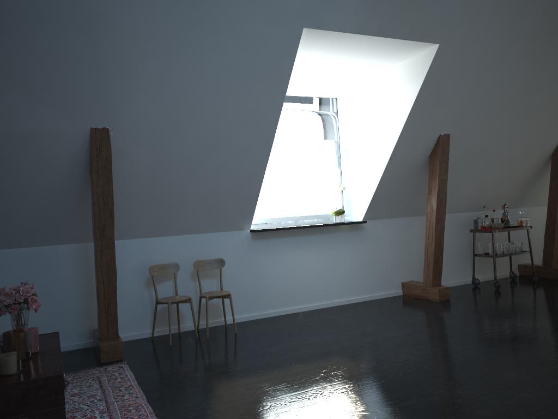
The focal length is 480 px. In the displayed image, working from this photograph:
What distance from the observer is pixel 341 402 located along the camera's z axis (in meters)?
2.81

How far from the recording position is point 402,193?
571 centimetres

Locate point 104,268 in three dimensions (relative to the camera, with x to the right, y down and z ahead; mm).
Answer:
(-1413, 480, 3921)

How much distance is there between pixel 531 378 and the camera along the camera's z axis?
300cm

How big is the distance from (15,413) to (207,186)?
9.09 ft

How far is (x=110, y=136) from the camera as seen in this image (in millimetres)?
3845

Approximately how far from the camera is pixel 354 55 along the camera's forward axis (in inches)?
184

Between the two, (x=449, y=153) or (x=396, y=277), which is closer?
(x=449, y=153)

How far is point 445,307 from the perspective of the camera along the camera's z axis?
513 centimetres

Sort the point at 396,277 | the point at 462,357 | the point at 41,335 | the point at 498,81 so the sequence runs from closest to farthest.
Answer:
the point at 41,335 < the point at 462,357 < the point at 498,81 < the point at 396,277

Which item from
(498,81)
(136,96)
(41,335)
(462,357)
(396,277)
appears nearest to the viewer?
(41,335)

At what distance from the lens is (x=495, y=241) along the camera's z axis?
6714 millimetres

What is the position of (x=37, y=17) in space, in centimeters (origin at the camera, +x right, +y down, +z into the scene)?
(-156, -124, 312)

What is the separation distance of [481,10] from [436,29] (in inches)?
18.5

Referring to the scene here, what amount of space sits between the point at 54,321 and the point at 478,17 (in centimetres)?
473

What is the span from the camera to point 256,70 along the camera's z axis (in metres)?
3.96

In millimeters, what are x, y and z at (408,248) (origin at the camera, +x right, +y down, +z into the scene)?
(1620, 488, 6049)

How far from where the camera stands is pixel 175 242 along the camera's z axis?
15.7ft

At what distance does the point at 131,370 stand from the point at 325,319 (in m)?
2.02

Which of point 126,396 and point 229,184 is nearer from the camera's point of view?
point 126,396

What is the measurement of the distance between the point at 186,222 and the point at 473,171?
11.8ft

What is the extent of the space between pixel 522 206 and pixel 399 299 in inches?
104

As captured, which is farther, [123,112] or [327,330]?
[327,330]
